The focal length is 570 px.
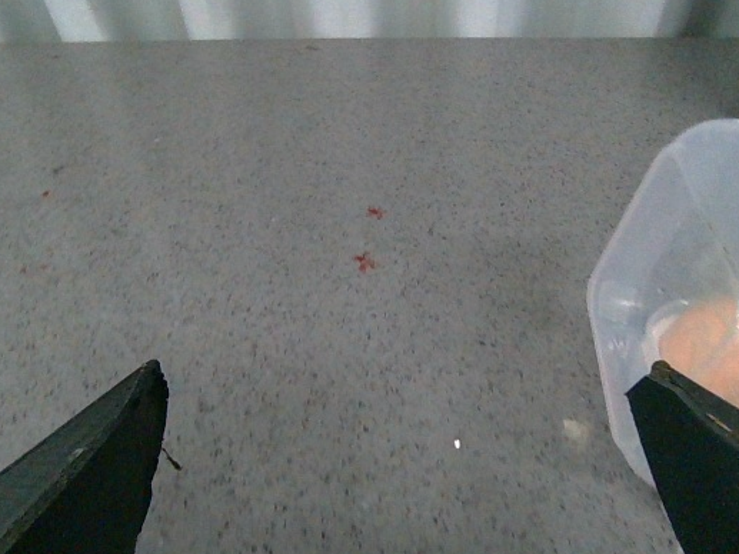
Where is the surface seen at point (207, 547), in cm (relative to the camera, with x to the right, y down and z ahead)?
(-6.4, 10.7, 22.4)

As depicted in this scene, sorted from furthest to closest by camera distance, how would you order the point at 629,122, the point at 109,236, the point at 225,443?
the point at 629,122 → the point at 109,236 → the point at 225,443

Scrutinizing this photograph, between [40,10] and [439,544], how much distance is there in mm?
687

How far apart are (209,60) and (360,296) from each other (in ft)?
1.266

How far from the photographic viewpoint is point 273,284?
33.0 cm

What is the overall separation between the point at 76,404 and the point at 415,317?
0.578 ft

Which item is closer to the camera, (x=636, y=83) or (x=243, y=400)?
(x=243, y=400)

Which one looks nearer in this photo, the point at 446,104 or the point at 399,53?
the point at 446,104

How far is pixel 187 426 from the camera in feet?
0.867

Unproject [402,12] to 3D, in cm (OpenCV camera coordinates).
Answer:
(3.3, -26.9, 57.2)

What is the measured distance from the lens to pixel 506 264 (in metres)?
0.332

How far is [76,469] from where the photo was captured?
2.77 inches

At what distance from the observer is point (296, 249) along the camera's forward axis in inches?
13.87

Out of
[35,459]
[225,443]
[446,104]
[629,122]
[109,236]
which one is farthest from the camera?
[446,104]

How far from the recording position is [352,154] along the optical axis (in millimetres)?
429

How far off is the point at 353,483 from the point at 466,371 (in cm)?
7.7

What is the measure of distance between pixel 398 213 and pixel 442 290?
0.075 meters

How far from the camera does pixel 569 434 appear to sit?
25.2 centimetres

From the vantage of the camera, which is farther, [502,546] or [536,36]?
[536,36]

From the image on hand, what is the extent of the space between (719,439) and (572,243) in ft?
0.897

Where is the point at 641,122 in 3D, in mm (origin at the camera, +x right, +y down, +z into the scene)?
(208, -119, 441)

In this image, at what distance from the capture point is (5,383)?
0.942ft

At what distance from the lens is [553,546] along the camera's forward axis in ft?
0.718
